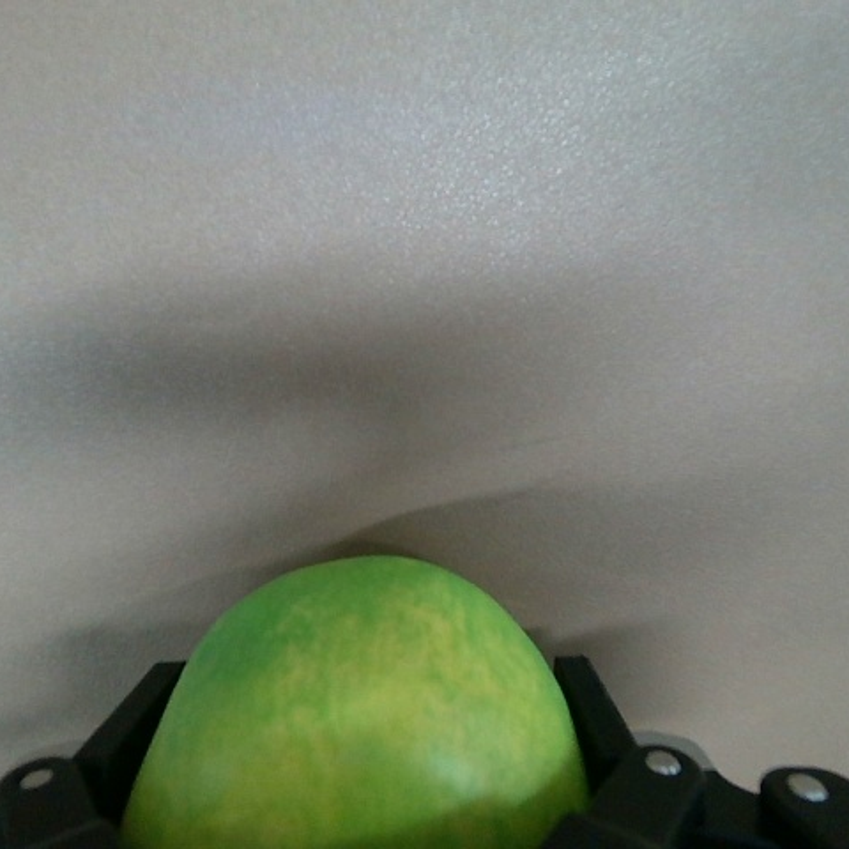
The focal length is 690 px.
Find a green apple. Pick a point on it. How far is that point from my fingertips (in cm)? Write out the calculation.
Where the fingertips would meet: pixel (372, 676), depth ≈ 16.4 cm
Green apple: pixel (368, 706), depth ≈ 10.1 cm
Forward = object depth − fingertip depth = 10.1 − 16.4 = -6.3 cm
Right of the fingertips ≈ 0.4 cm
Down from the fingertips ≈ -1.8 cm
Straight-line distance = √(forward² + right² + down²) = √((-6.3)² + 0.4² + (-1.8)²) = 6.6 cm
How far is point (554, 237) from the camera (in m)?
0.14
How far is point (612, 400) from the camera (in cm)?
14.7
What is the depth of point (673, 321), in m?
0.14
